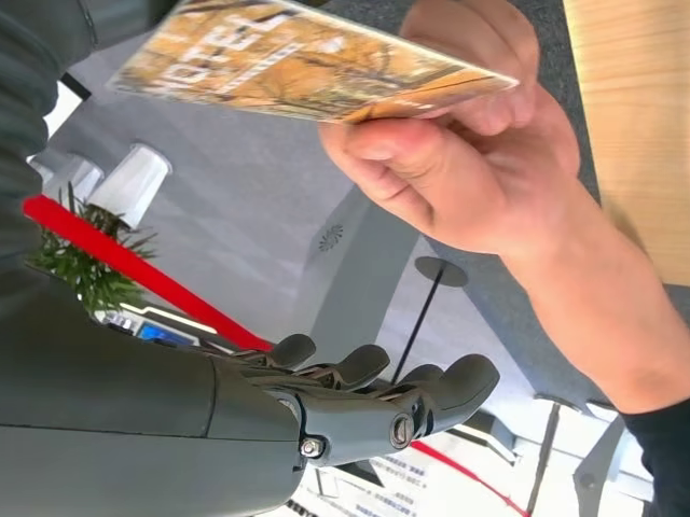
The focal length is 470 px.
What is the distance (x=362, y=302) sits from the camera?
120.1cm

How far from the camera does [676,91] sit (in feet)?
0.819

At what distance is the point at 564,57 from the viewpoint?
1075mm

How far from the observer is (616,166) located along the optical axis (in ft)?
1.022

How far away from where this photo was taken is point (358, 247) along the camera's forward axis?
1.192 metres

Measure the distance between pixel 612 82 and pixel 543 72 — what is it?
39.34 inches

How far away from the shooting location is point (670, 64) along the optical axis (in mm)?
240

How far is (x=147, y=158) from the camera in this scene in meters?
2.674

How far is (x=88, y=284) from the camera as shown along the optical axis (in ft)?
8.074

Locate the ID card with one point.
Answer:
[304,59]

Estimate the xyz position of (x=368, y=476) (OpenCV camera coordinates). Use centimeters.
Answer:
(5.6, 52.7, 110.9)

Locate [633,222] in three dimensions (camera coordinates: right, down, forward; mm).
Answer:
(219, -27, 348)
